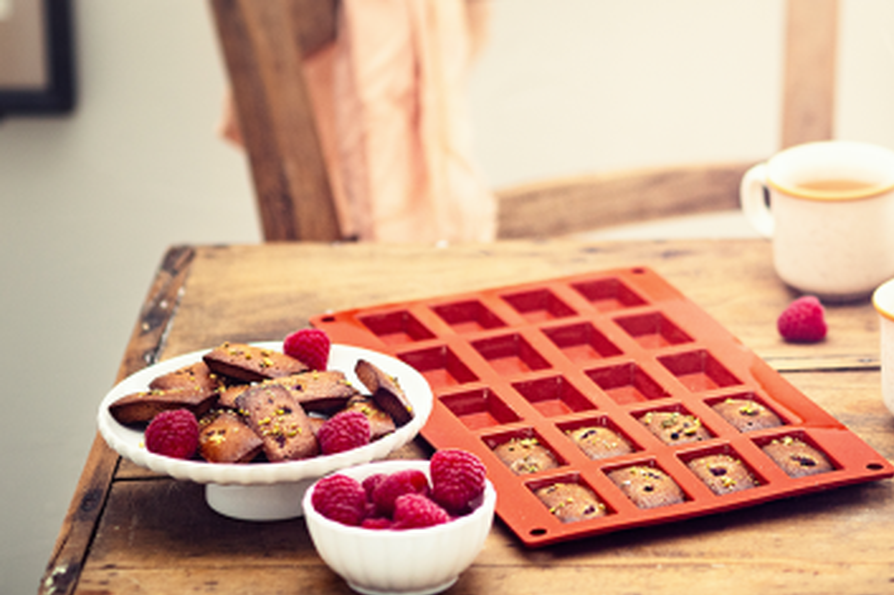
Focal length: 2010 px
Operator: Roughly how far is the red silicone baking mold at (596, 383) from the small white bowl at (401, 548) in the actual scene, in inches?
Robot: 10.0 inches
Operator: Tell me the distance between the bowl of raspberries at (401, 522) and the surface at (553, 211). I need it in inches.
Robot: 24.6 inches
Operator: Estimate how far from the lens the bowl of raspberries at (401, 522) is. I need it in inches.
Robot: 35.5 inches
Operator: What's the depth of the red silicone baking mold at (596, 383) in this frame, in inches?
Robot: 44.3 inches
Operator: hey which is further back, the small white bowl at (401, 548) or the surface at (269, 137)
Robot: the surface at (269, 137)
